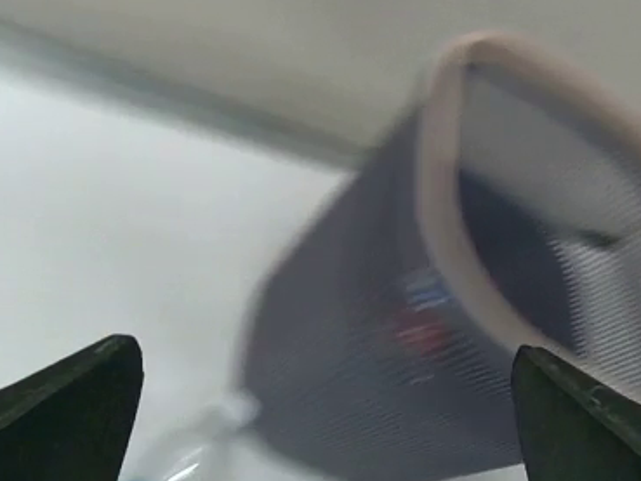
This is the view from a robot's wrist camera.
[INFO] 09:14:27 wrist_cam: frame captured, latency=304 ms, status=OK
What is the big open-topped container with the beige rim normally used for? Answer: Holding laundry or other items
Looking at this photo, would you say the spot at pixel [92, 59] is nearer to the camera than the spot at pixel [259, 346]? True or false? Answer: False.
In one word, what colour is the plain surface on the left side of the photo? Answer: White
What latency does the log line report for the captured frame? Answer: 304 ms
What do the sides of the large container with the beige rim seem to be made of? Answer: Dark mesh fabric
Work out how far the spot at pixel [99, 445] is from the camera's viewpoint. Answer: Approximately 127 mm.
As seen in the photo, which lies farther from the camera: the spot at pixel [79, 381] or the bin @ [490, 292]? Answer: The bin @ [490, 292].
